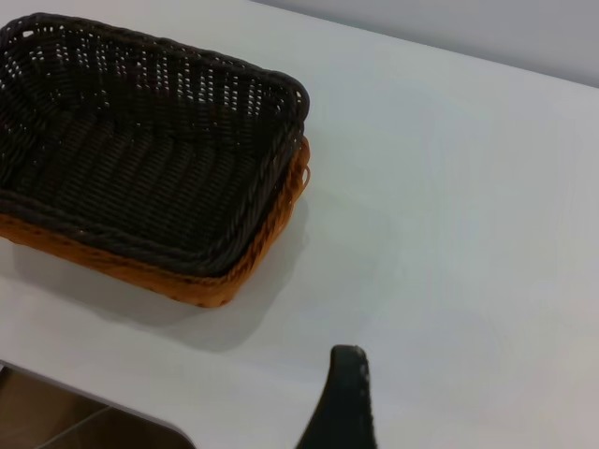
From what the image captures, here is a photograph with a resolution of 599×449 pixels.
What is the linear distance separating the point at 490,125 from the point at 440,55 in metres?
0.128

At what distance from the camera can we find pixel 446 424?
1.520 feet

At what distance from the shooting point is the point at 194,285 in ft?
1.424

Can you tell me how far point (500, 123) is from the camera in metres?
0.659

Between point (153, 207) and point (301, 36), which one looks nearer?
point (153, 207)

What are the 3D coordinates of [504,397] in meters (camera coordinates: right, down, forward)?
(0.174, 0.140, 0.478)

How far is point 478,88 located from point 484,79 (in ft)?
0.060

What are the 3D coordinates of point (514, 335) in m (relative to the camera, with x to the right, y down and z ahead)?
(0.195, 0.094, 0.510)

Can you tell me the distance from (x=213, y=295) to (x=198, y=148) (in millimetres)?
200

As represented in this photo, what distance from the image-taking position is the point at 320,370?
19.08 inches

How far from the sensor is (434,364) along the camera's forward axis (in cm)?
49.1

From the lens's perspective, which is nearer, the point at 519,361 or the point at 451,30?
the point at 519,361

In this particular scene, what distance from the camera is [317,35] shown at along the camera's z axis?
73.9 centimetres

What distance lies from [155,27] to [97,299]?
1.272 ft

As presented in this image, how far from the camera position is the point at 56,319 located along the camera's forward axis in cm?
50.4

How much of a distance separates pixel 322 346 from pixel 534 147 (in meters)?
0.342

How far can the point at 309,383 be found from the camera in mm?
478

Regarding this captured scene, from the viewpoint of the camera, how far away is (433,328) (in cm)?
51.0

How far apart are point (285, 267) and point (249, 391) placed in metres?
0.123

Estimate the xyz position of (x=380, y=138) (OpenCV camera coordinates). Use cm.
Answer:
(9.6, -10.2, 63.9)

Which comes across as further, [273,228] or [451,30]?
[451,30]
